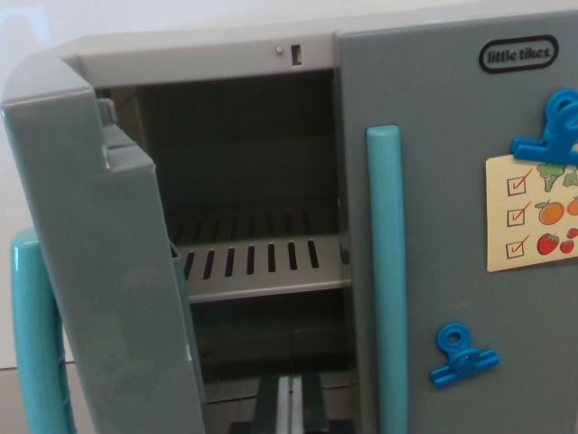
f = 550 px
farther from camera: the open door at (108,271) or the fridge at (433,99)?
The fridge.
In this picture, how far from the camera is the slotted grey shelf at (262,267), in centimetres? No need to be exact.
Roughly 47 centimetres.
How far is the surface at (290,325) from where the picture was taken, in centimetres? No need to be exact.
Roughly 66 centimetres.
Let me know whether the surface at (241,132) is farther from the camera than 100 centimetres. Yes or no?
No.
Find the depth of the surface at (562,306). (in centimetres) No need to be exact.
Roughly 39 centimetres.
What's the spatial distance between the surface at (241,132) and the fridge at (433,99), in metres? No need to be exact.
Roughly 0.31 metres.
